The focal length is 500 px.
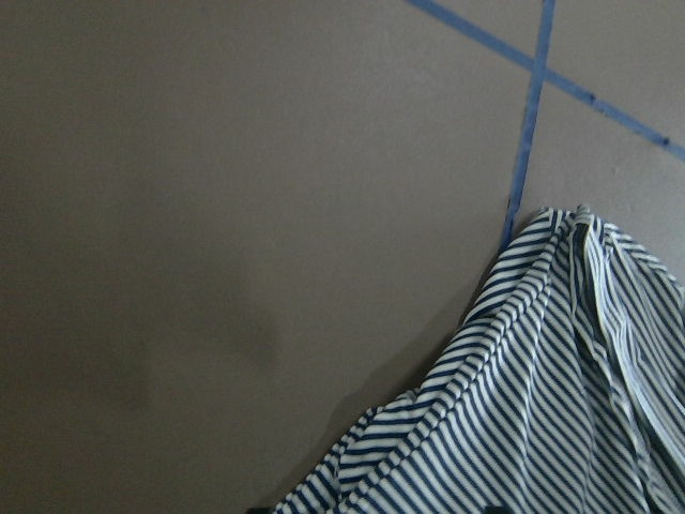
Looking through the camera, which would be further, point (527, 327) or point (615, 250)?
point (615, 250)

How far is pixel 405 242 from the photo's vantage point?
27.4 cm

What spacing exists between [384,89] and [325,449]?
19.1cm

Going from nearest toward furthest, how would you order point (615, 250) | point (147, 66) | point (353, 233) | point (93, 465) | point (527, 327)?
point (93, 465) < point (147, 66) < point (353, 233) < point (527, 327) < point (615, 250)

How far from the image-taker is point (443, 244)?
28.2 cm

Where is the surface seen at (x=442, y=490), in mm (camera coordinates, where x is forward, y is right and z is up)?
(257, 51, -120)

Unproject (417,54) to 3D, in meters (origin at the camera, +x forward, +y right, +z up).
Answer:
(0.281, 0.042, 0.116)

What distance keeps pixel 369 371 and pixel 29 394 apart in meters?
0.15

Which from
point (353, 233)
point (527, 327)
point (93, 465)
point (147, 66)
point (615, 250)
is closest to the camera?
point (93, 465)

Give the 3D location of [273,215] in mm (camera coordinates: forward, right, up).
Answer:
(245, -34, 22)

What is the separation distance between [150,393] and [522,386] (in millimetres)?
198

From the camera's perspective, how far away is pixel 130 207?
0.21 meters

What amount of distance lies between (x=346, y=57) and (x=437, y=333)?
158mm

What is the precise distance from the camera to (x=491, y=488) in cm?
26.9

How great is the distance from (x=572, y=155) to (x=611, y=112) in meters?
0.05

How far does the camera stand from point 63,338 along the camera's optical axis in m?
0.20

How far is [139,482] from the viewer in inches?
8.20

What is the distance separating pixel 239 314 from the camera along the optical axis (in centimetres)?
23.3

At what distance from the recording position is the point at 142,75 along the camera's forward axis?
0.742ft

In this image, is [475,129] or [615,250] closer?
[475,129]

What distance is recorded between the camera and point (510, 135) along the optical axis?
303mm

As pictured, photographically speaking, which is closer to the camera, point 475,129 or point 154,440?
point 154,440

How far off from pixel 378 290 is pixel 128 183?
5.19 inches
